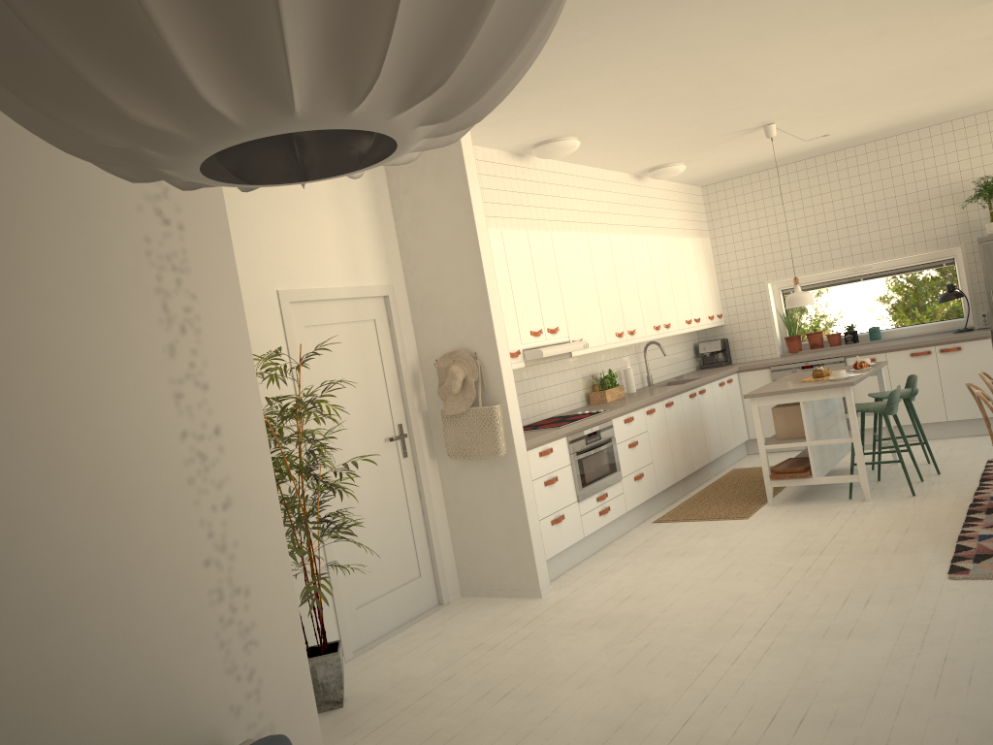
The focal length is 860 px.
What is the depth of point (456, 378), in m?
5.207
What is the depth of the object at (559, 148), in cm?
613.0
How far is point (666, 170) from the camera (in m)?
7.804
